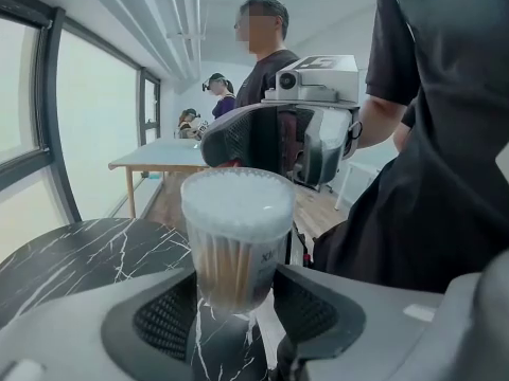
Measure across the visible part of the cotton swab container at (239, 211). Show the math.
Real size ≈ 5.4 cm
Edge pixels: (189, 240), (285, 240)
Size in pixels = 285 − 189 = 96 px
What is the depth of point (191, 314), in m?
0.090
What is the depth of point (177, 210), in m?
1.872
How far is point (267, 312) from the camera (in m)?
0.291
